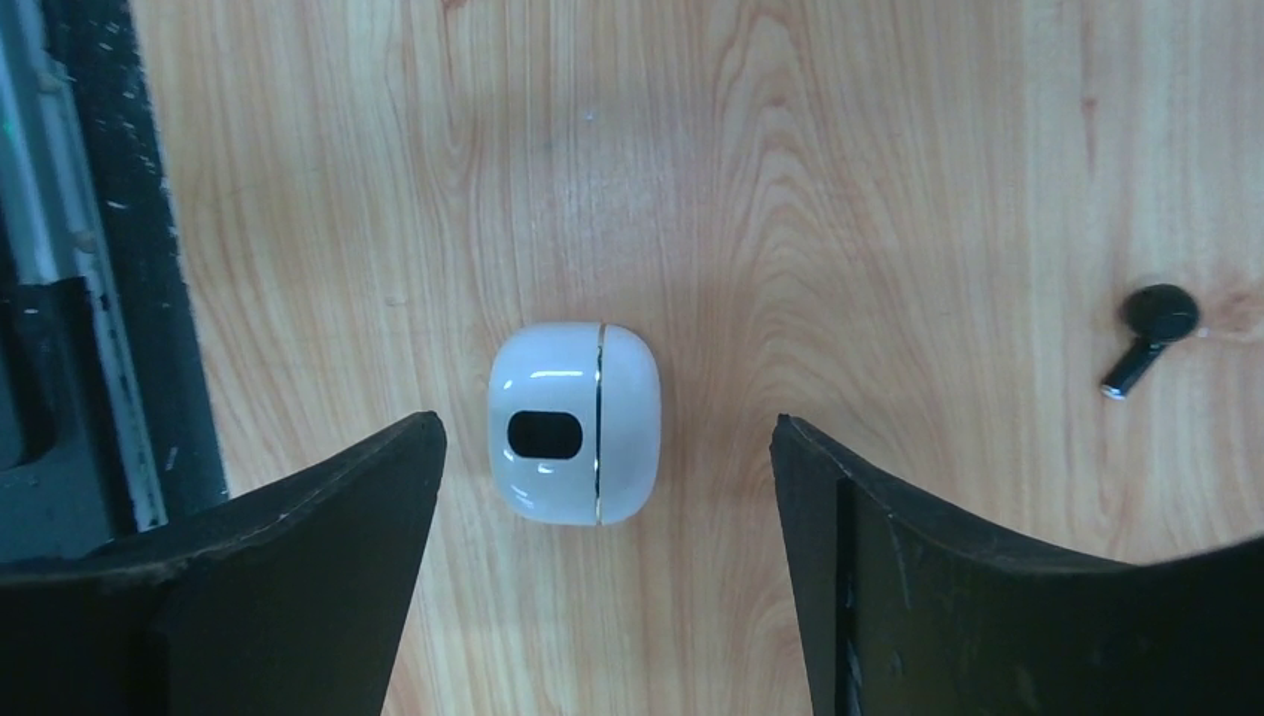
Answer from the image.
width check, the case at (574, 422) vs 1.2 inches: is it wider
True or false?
true
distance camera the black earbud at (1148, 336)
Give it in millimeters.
168 millimeters
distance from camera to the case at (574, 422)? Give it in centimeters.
15.9 centimeters
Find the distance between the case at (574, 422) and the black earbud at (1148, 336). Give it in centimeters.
15.3 centimeters
